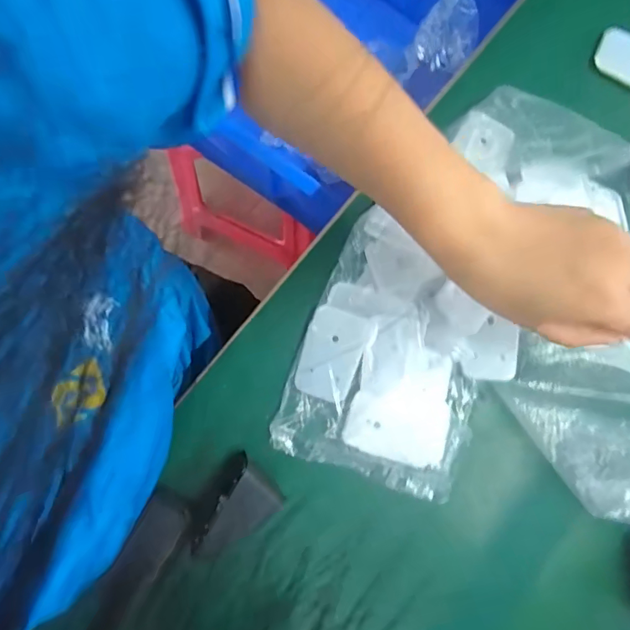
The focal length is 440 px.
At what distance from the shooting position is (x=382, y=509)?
0.32 meters

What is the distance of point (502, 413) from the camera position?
34.5 cm

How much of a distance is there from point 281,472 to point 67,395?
0.19 m

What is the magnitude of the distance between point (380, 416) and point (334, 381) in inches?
1.71

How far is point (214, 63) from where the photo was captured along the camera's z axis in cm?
22.0

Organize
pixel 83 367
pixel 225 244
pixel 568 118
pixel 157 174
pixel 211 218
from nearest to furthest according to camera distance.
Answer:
1. pixel 83 367
2. pixel 568 118
3. pixel 157 174
4. pixel 211 218
5. pixel 225 244

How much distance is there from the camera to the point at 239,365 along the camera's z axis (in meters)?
0.34

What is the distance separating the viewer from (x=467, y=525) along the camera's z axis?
33.2cm

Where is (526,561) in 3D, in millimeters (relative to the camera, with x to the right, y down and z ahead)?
(160, 186, 331)

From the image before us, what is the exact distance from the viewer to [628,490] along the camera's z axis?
32.1cm

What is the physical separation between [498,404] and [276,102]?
271mm

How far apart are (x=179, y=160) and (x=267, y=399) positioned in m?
0.63

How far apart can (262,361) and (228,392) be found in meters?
0.04

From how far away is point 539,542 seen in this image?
32.9cm

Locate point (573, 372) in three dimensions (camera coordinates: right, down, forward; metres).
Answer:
(0.202, 0.045, 0.343)

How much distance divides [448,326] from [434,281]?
3.7 cm

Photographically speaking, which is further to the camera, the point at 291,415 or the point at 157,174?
the point at 157,174

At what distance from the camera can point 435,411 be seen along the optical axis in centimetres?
33.8

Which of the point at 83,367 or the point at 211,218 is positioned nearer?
the point at 83,367

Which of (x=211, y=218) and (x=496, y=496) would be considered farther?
(x=211, y=218)

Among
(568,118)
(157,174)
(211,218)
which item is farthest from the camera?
(211,218)

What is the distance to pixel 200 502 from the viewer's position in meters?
0.32

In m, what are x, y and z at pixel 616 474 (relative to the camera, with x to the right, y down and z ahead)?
(0.226, 0.120, 0.328)
